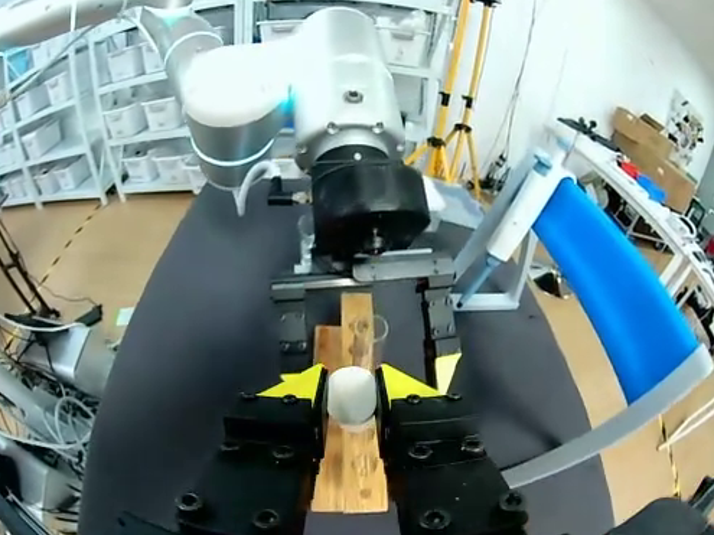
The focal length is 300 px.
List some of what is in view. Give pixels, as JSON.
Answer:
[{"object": "white stopper", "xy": [351, 398]}]

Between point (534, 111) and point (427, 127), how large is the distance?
117.6 centimetres

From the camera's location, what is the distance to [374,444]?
0.233 meters

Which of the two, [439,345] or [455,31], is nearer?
[439,345]

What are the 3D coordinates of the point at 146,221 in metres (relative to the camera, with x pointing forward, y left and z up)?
(1.755, 1.481, 0.313)

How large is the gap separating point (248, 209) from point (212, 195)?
12.4 centimetres

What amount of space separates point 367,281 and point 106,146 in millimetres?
2495

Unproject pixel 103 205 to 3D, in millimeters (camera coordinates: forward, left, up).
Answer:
(1873, 2151, 505)

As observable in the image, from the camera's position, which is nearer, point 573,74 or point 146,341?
point 146,341

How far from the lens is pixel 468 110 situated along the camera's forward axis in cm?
169.5

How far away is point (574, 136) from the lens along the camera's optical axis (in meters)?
1.599

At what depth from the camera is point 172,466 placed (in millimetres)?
246

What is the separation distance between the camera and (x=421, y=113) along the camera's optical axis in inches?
80.25

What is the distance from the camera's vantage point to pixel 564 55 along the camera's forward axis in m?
1.669

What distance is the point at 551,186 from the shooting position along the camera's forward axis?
0.816ft

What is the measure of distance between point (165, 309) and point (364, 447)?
36.5 centimetres

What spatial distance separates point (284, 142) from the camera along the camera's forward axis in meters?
2.013

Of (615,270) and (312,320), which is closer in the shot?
(615,270)
